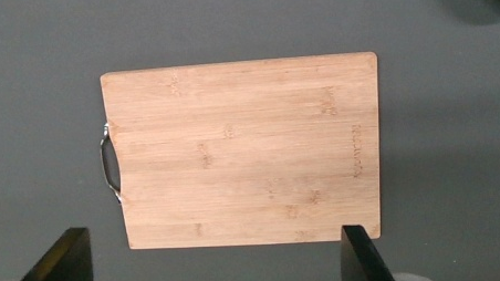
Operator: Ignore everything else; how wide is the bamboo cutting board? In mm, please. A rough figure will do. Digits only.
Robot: 326
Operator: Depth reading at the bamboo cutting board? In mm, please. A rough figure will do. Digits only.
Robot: 533
